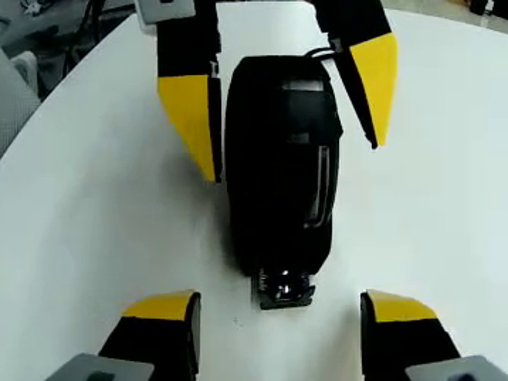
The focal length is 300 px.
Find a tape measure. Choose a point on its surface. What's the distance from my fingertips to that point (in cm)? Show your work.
Where the fingertips would meet: at (281, 291), depth ≈ 12.5 cm
Tape measure: at (284, 155), depth ≈ 10.7 cm
Forward = object depth - fingertip depth = 10.7 - 12.5 = -1.8 cm
Right of the fingertips ≈ 0.0 cm
Down from the fingertips ≈ -6.1 cm
Straight-line distance = √(forward² + right² + down²) = √((-1.8)² + 0.0² + (-6.1)²) = 6.4 cm
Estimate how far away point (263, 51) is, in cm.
31.8
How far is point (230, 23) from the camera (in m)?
0.385
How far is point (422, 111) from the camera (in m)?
0.243
